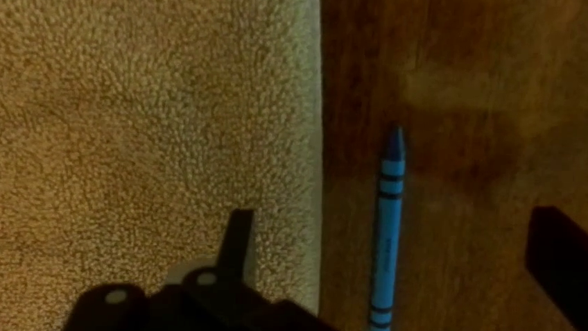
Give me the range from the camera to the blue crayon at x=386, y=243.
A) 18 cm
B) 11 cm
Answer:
A)
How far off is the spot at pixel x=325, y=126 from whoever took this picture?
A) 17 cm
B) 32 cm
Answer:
A)
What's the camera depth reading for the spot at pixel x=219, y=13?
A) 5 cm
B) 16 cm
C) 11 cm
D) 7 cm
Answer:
B)
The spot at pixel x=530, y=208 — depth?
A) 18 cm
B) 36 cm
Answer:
A)
